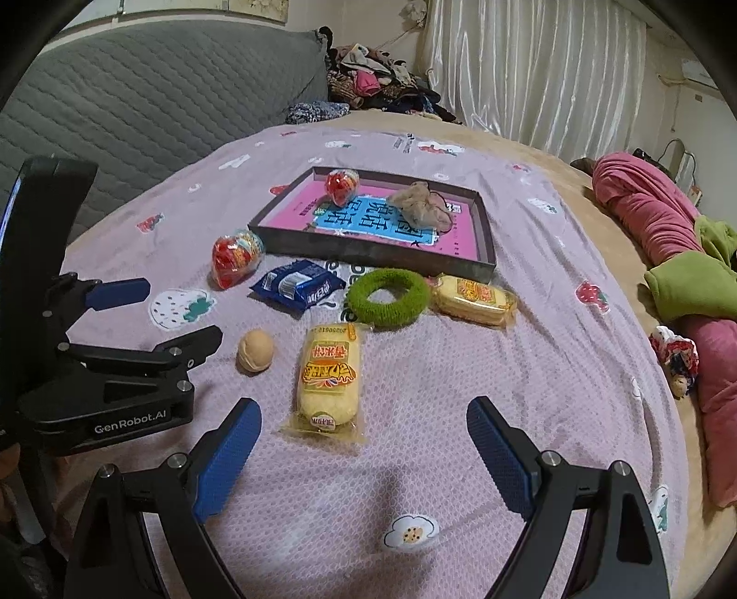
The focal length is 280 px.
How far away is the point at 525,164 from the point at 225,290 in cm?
96.7

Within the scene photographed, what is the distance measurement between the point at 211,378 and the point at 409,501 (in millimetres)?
175

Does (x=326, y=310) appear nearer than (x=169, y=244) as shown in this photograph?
Yes

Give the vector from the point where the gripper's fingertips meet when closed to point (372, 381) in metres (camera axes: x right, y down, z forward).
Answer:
(0.003, 0.008, 0.078)

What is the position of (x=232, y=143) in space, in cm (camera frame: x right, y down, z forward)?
(-40.4, -54.2, 66.0)

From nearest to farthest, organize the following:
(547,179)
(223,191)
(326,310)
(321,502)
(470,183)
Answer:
(321,502), (326,310), (223,191), (470,183), (547,179)

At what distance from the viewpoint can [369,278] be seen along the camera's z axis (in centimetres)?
27.9

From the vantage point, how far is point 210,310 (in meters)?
0.253

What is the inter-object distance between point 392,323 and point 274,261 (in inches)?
6.93

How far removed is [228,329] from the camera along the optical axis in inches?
9.45

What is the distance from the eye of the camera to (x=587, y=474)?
0.058 meters

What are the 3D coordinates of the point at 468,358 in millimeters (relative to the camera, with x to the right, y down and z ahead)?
(86, 31, 228)

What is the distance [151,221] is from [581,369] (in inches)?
25.37

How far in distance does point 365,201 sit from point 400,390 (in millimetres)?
335

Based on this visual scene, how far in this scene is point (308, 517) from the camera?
5.40 inches

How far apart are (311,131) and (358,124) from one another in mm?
327

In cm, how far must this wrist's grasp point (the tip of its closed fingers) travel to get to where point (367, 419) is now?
6.4

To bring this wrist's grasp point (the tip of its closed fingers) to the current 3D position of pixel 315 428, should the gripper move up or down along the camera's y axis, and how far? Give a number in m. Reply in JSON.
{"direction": "down", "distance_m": 0.029}

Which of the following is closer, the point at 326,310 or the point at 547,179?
the point at 326,310

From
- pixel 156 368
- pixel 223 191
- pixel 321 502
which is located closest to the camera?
pixel 156 368

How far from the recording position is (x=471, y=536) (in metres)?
0.131

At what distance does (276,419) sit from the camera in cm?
18.2

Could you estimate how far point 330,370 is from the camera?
0.181 meters

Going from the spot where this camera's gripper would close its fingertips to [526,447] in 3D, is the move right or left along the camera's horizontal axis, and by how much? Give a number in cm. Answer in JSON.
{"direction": "right", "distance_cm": 5.1}

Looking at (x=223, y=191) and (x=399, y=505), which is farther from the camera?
(x=223, y=191)

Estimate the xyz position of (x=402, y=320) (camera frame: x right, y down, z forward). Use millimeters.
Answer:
(31, -2, 238)

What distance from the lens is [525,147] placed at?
1.107 metres
